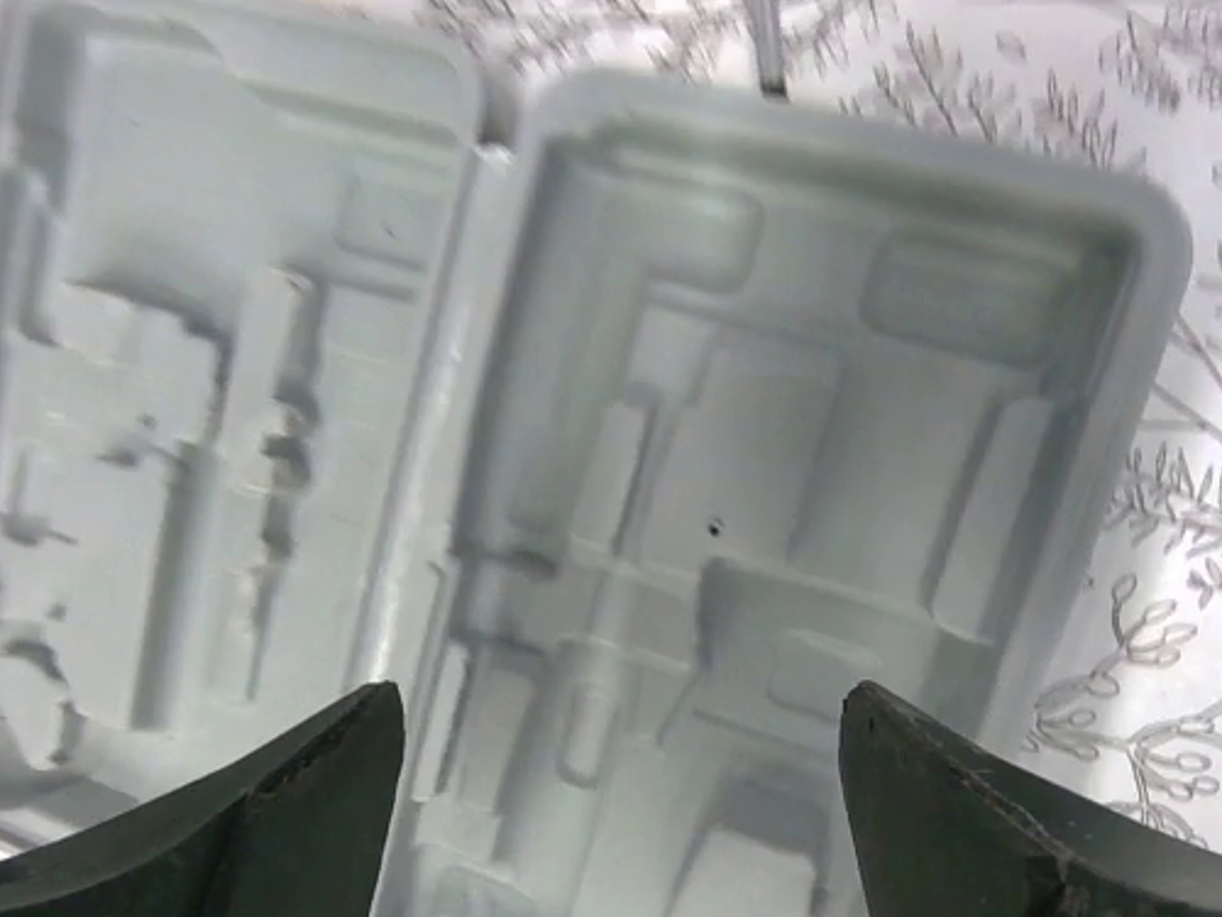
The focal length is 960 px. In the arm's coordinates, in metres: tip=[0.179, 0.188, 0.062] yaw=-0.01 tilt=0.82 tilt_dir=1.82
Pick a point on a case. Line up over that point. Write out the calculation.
Case: pixel (631, 416)
Where the gripper would land: (690, 654)
Gap right in the image ≈ -0.010 m
Gap up in the image ≈ 0.049 m
Image right, in the arm's axes = (cos(yaw), sin(yaw)) = (cos(-0.01), sin(-0.01)) = (1.000, -0.010)
Image up, in the arm's axes = (-sin(yaw), cos(yaw)) = (0.010, 1.000)
Move = gap right × image right + gap up × image up = -0.010 × (1.000, -0.010) + 0.049 × (0.010, 1.000) = (-0.010, 0.049) m
Goal = tip + move = (0.179, 0.188) + (-0.010, 0.049) = (0.169, 0.237) m
Distance to move = √((-0.010)² + 0.049²) = 0.050 m
Lined up already (within 0.02 m)? 0.050 ≥ 0.02, so no
